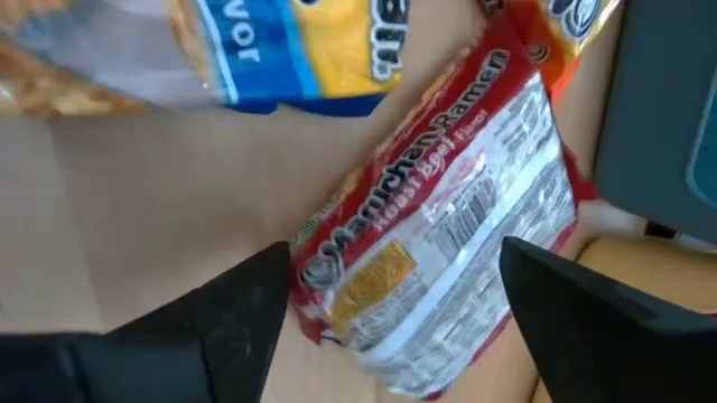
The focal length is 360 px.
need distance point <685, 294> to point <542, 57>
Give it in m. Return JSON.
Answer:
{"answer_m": 0.158}
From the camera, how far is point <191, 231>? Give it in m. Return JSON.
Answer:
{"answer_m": 0.107}
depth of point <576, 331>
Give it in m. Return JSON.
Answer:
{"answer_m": 0.074}
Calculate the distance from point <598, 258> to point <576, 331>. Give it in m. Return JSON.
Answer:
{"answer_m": 0.204}
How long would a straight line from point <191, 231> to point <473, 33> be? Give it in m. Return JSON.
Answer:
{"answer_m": 0.130}
